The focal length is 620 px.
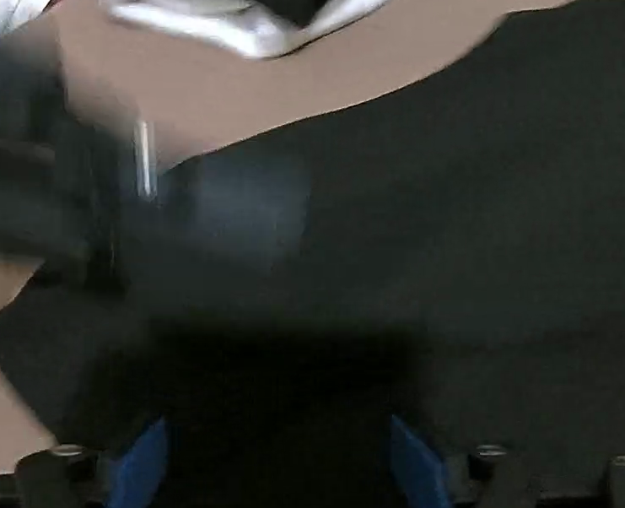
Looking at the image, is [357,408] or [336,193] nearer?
[357,408]

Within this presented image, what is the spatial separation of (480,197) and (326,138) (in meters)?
0.088

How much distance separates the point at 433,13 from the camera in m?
0.398

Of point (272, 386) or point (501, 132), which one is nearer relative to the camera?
point (272, 386)

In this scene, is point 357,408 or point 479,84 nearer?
point 357,408

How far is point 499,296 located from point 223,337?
97 millimetres

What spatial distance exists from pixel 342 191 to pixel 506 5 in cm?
21.8

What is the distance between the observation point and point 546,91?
0.275 meters

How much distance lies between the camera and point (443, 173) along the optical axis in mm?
257

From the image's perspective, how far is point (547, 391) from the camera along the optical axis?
177mm

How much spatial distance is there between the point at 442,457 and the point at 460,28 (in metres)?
0.333

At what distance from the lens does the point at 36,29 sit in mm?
606

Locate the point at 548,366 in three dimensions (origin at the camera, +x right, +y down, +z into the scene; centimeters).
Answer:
(7.3, 3.4, 18.2)

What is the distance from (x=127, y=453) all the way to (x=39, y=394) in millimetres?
152

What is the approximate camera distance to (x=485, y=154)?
0.257m

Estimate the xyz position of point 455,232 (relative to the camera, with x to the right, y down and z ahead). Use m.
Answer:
(0.053, -0.008, 0.231)

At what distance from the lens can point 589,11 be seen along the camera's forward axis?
0.314 meters

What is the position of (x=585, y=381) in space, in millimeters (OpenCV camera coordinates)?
(83, 37, 176)

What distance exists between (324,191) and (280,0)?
0.538 ft

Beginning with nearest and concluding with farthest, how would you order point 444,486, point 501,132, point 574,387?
point 444,486 < point 574,387 < point 501,132

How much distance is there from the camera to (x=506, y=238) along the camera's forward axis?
0.724 feet

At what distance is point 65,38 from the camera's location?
1.812ft

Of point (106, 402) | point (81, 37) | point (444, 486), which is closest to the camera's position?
point (444, 486)
